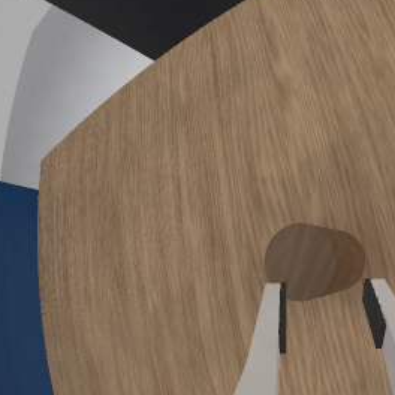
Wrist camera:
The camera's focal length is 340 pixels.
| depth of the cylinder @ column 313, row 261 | 12 cm. |
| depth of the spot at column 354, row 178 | 15 cm. |
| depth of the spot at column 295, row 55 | 19 cm. |
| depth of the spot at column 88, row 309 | 30 cm. |
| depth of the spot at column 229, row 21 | 23 cm. |
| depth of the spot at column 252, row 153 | 20 cm. |
